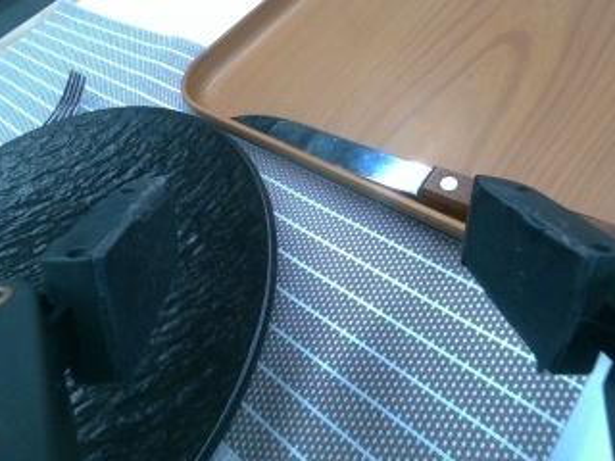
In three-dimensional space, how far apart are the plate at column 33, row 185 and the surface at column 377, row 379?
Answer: 0.186m.
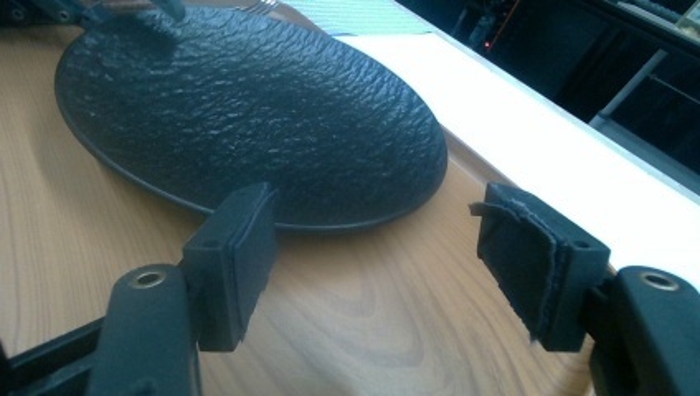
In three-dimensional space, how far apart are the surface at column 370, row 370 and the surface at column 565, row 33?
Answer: 1.772m.
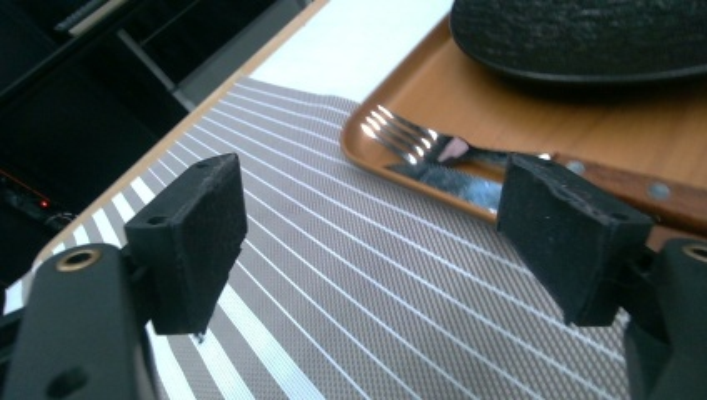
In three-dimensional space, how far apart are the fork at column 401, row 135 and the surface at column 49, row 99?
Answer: 1.602m.
